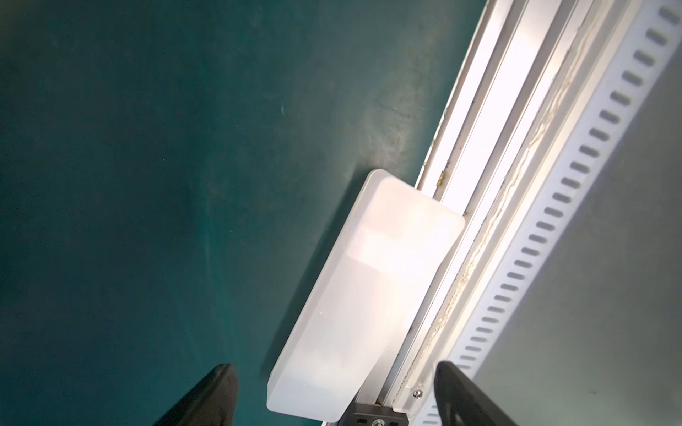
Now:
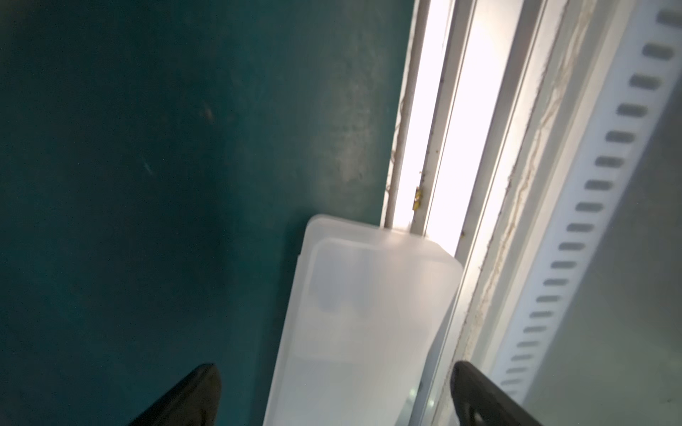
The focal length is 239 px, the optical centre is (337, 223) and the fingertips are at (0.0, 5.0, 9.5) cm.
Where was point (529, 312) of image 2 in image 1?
[495, 294]
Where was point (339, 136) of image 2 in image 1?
[403, 120]
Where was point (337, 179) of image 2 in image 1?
[395, 148]
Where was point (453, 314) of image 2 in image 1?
[447, 272]
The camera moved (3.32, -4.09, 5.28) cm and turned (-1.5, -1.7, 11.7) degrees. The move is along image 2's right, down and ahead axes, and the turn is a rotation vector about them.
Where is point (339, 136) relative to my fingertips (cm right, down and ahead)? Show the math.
Match in image 1: (403, 120)
Lens distortion: small
With the camera's turn undone = (403, 120) rotated by (1.5, 1.7, -11.7) degrees = (388, 99)
Parallax in x = 388 - 339 = 49 px
Pixels from centre = 388 - 337 = 51 px
Depth = (focal length · move right - pixels from centre · move ahead) / parallax = (239 · 3.32 - 51 · 5.28) / 49 = (793.48 - 269.28) / 49 = 524.2 / 49 = 10.7 cm
Right of the camera ≈ 0.1 cm
Down from the camera ≈ -3.7 cm
From the fingertips = (right, down, depth) - fingertips = (0.1, -3.7, 10.7) - (0.0, 5.0, 9.5) = (0.1, -8.7, 1.2) cm
Between the fingers? no
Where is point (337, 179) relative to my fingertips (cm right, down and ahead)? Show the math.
Match in image 1: (395, 148)
Lens distortion: small, but non-square pixels can throw off triangulation
Depth ≈ 10.6 cm
Right of the camera ≈ 0.0 cm
Down from the camera ≈ -1.8 cm
From the fingertips = (right, down, depth) - fingertips = (0.0, -1.8, 10.6) - (0.0, 5.0, 9.5) = (0.0, -6.8, 1.1) cm
Between the fingers? no
